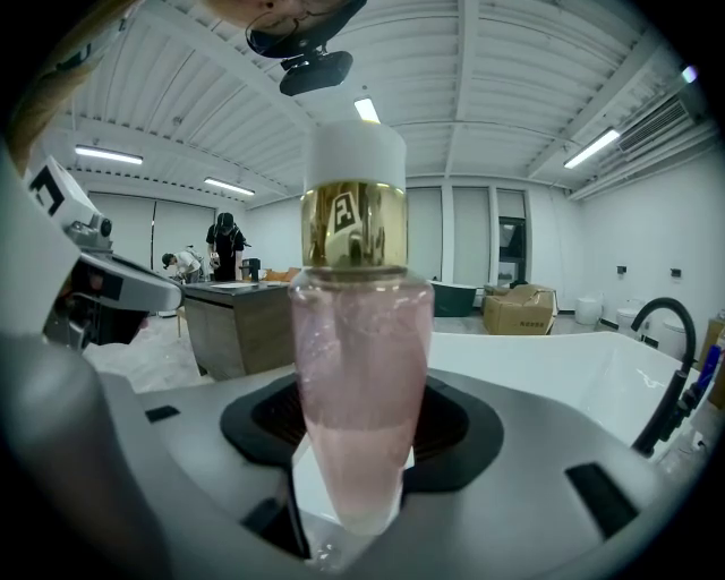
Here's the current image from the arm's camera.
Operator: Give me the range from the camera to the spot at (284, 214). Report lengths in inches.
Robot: 171.0 in.
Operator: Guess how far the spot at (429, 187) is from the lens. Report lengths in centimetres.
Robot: 324.1 cm.
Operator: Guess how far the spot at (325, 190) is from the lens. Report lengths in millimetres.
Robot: 77 mm.
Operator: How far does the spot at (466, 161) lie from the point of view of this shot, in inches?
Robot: 98.7 in.
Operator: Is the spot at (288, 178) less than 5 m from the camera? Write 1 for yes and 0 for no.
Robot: 1
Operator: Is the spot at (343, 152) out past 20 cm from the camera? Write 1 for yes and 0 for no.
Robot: 0
